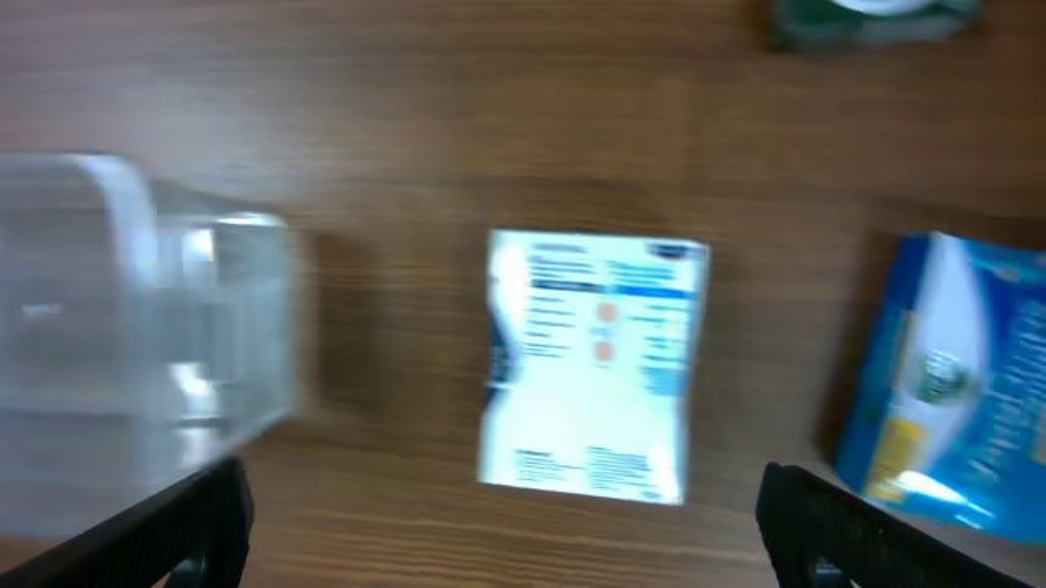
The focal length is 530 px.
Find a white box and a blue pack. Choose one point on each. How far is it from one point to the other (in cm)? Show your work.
White box: pixel (592, 363), depth ≈ 21.0 cm
Blue pack: pixel (938, 392), depth ≈ 20.5 cm
Gap across the image ≈ 13.5 cm
Depth gap = 21.0 - 20.5 = 0.5 cm
Straight-line distance = √(gap across the image² + depth gap²) = √(13.5² + 0.5²) = 13.5 cm
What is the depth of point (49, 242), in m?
0.29
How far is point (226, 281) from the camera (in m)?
0.25
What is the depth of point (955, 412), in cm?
20.3
